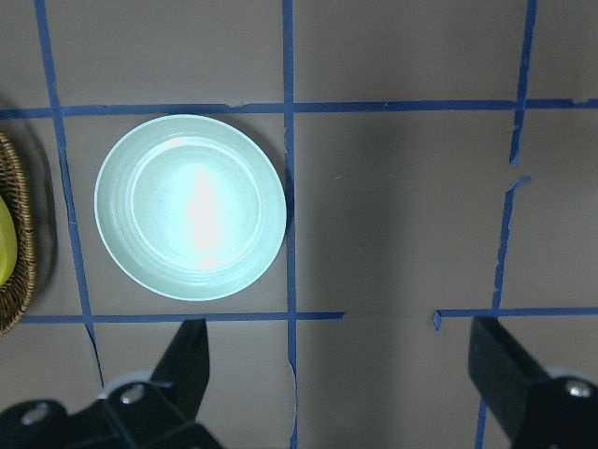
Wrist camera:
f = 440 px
<question>I need to know: is pixel (193, 305) over 30 centimetres from the camera?</question>
<answer>Yes</answer>
<question>Under 20 centimetres from the camera, pixel (574, 136)?</question>
<answer>No</answer>
<question>Depth estimate for pixel (318, 170), please. Tell me briefly.</question>
<answer>The depth is 46.9 centimetres.</answer>
<question>i need the depth for pixel (535, 215)
Tell me briefly.</question>
<answer>I'd say 48.6 centimetres.</answer>
<question>what is distance of pixel (192, 206) to the camera
Tell me briefly.</question>
<answer>47.2 centimetres.</answer>
<question>Give the depth of pixel (490, 123) relative to the camera. Tell me briefly.</question>
<answer>It's 45.7 centimetres away.</answer>
<question>I'd like the distance from the camera to pixel (534, 345). Tell me briefly.</question>
<answer>I'd estimate 53.1 centimetres.</answer>
<question>I need the actual distance from pixel (535, 215) to pixel (490, 123), not the on-screen one. Tell me briefly.</question>
<answer>About 11.8 centimetres.</answer>
